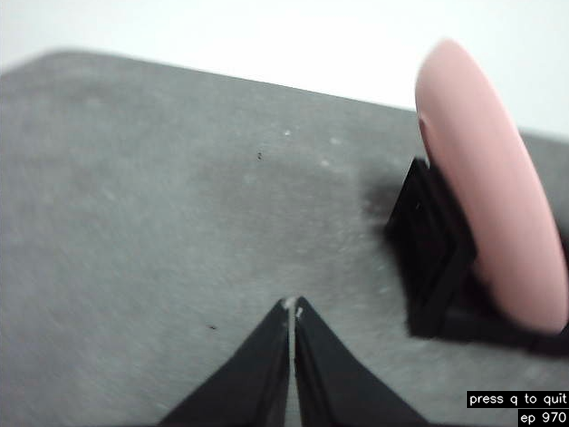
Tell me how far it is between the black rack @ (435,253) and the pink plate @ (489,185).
7.4cm
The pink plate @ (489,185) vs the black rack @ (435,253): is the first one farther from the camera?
no
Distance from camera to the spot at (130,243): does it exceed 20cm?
yes
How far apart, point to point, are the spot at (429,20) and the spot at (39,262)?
60.9cm
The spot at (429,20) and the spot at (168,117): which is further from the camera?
the spot at (429,20)
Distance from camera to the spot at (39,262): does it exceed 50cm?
no
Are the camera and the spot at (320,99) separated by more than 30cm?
yes
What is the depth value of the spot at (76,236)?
29.9cm
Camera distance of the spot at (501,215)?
21.2cm
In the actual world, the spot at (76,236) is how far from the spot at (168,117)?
24.0cm
